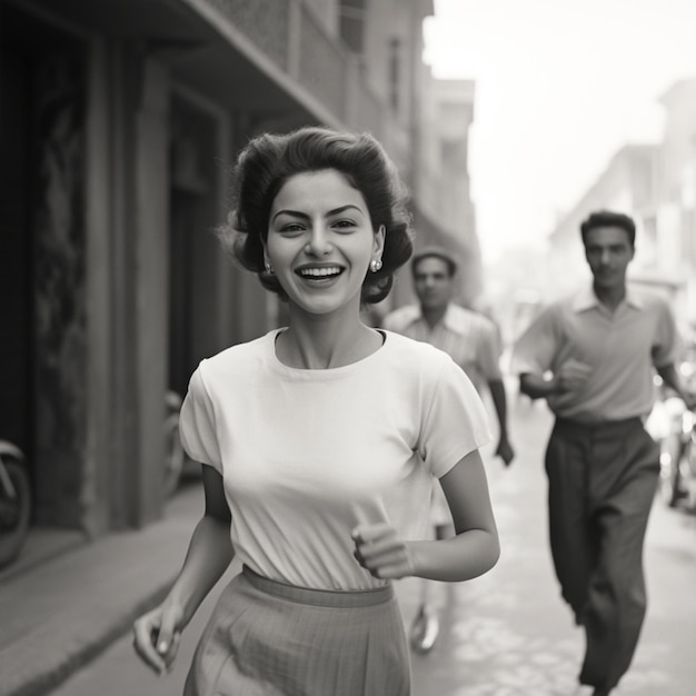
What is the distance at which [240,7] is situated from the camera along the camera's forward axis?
9.60 m

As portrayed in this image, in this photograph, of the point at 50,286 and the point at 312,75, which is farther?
the point at 312,75

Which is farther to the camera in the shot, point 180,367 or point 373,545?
point 180,367

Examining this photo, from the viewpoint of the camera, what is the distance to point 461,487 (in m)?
2.41

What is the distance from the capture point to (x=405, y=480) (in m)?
2.41

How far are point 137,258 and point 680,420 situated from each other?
548 cm

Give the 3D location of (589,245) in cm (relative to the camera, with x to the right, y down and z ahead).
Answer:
(107, -45, 547)

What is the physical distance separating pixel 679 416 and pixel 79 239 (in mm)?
6068

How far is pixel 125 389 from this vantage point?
8984 mm

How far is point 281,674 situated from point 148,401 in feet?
22.5

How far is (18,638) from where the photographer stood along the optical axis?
19.0 feet

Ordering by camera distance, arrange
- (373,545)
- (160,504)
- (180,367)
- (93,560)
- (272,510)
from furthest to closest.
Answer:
(180,367) → (160,504) → (93,560) → (272,510) → (373,545)

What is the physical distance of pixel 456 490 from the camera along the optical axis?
7.92 ft

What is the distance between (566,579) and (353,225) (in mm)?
3470

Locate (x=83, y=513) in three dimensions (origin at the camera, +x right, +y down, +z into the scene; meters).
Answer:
(-1.83, 1.14, 8.58)

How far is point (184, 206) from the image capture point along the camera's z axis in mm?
12305

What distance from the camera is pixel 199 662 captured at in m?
2.48

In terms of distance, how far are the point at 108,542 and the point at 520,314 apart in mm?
47566

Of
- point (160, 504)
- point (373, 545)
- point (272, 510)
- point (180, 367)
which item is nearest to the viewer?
point (373, 545)

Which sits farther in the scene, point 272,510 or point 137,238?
point 137,238

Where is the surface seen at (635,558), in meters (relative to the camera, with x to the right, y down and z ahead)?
(1.21, 0.89, 5.23)

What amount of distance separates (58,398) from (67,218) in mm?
1241

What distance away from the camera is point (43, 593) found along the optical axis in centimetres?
685
